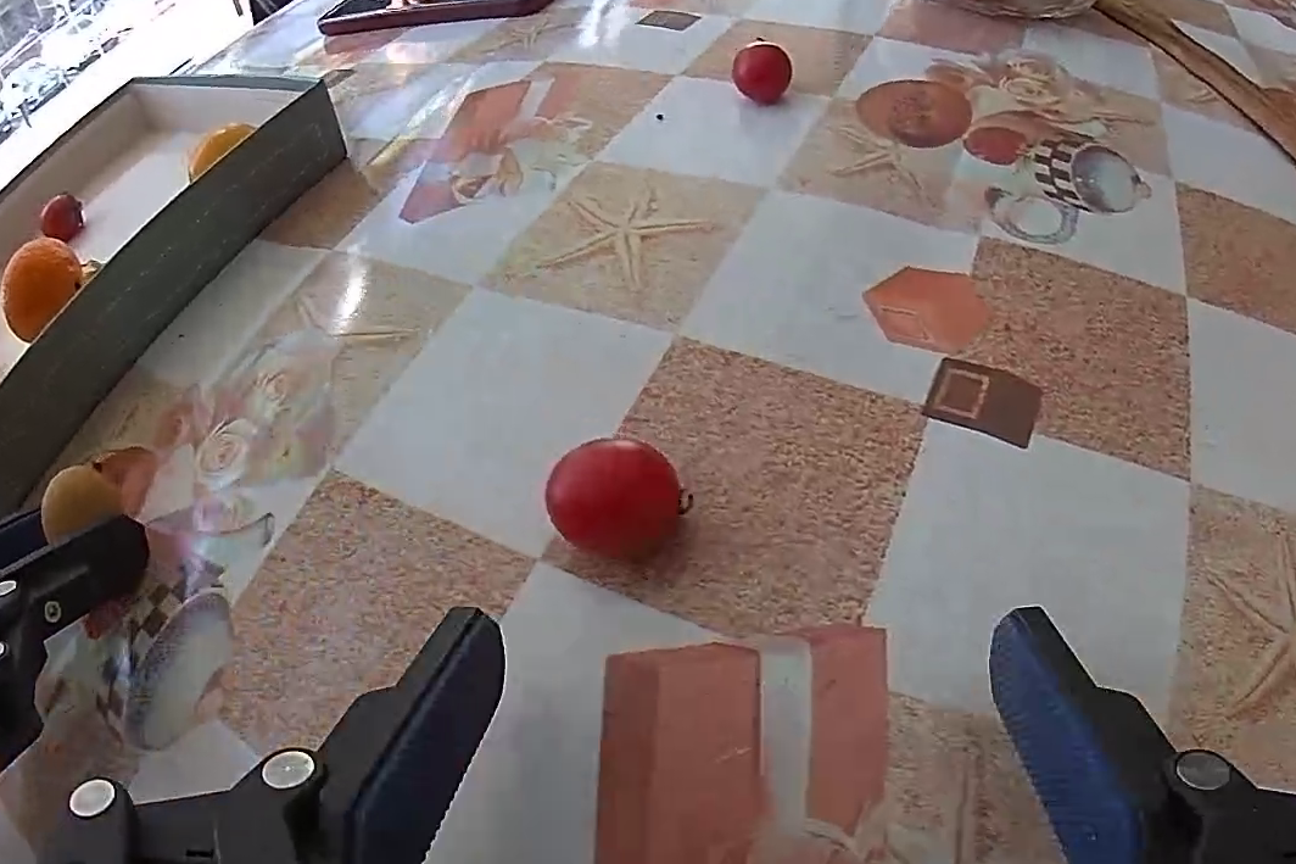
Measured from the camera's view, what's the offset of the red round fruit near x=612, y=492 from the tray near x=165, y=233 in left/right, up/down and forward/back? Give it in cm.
right: 16.7 cm / down: 7.4 cm / back: 5.6 cm
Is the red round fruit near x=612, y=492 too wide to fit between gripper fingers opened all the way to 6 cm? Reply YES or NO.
NO
